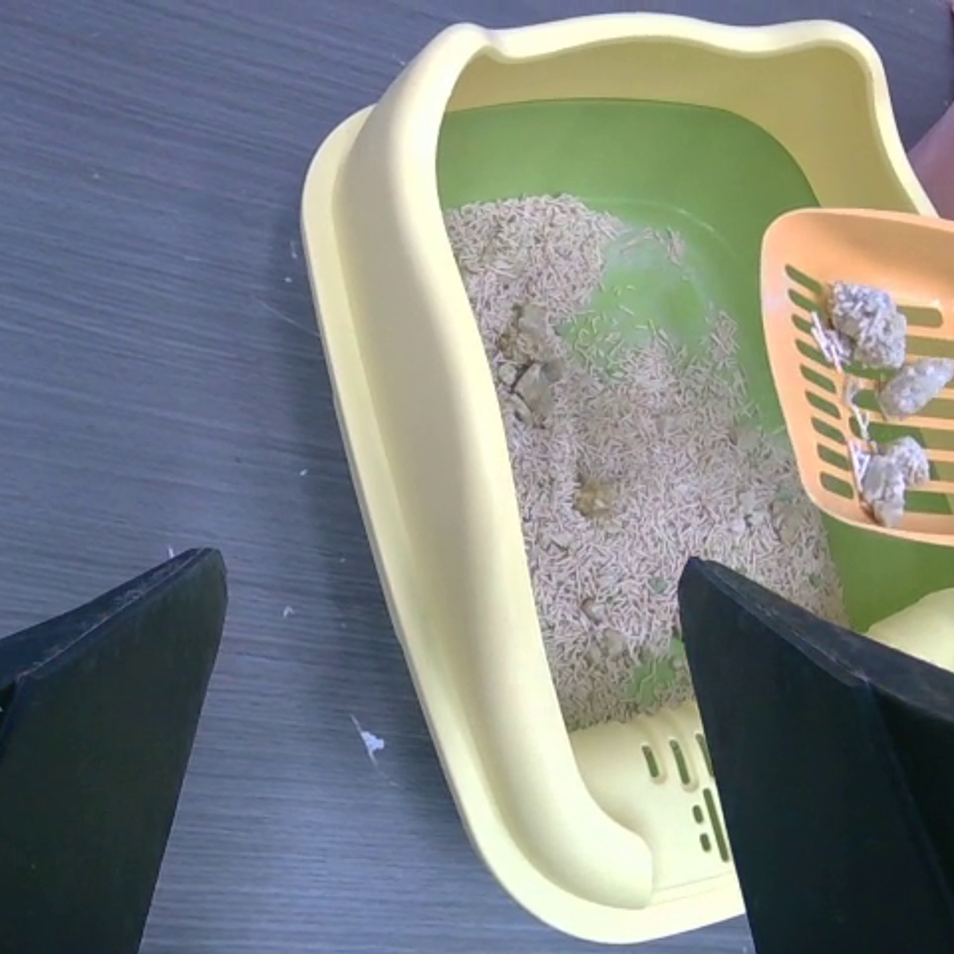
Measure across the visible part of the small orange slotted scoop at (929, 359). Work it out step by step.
Physical size ≈ 10.1 cm
Opposite edges: (929, 217), (929, 541)
Size in pixels = 541 − 217 = 324 px
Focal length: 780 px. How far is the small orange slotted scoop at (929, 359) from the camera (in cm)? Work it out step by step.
Distance = focal length × physical size / size in pixels = 780 × 10.1 / 324 = 24.3 cm
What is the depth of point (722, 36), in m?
0.319
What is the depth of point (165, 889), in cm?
30.7
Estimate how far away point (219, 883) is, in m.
0.313
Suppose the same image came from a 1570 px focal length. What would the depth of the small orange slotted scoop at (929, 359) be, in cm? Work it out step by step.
Distance = focal length × physical size / size in pixels = 1570 × 10.1 / 324 = 48.9 cm
